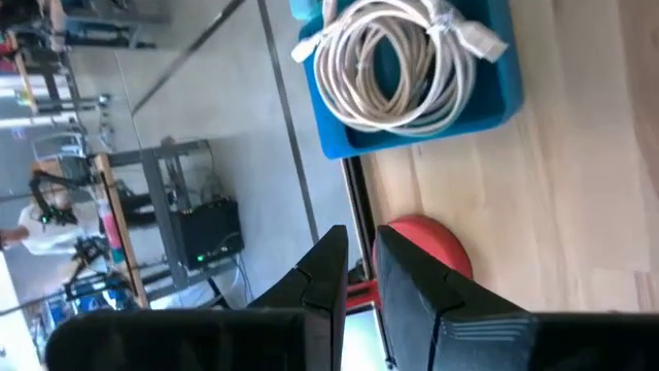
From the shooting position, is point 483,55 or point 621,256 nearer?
point 483,55

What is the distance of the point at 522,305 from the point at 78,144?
548.0 cm

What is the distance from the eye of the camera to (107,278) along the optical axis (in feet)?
9.298

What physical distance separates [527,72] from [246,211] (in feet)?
8.549

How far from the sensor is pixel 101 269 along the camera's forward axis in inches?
116.87

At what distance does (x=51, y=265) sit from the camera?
3414 millimetres

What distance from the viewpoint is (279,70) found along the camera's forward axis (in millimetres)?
2033

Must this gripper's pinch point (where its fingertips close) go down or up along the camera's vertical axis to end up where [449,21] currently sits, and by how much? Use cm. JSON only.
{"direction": "up", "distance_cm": 16.4}

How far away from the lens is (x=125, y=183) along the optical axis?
10.349 feet

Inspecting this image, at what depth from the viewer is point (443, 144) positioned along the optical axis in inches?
16.28

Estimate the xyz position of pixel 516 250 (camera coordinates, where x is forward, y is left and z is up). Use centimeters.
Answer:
(37.6, -20.9, -7.1)

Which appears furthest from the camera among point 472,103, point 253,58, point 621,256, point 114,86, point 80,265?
point 114,86

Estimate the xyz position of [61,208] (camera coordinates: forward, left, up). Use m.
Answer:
(3.131, 2.572, -0.192)

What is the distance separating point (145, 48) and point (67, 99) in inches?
63.63

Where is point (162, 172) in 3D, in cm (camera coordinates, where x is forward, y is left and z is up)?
(305.0, 156.1, 14.5)

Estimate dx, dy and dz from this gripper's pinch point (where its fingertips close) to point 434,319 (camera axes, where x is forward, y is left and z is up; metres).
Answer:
(-0.051, -0.008, -0.004)

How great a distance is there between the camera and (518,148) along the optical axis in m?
0.351

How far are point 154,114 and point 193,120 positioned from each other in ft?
3.571

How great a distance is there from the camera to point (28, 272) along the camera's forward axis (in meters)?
3.321

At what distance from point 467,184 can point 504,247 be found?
0.083m

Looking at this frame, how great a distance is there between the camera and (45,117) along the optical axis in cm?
415.0

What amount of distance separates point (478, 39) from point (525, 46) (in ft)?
0.268

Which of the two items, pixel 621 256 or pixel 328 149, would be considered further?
pixel 328 149

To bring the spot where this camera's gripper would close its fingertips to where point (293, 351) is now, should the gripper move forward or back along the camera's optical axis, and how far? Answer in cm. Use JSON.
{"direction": "back", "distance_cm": 7.4}

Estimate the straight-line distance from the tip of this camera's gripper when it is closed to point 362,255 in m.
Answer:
0.444

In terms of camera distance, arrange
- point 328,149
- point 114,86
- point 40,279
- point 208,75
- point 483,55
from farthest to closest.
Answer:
point 114,86 > point 40,279 > point 208,75 > point 328,149 > point 483,55
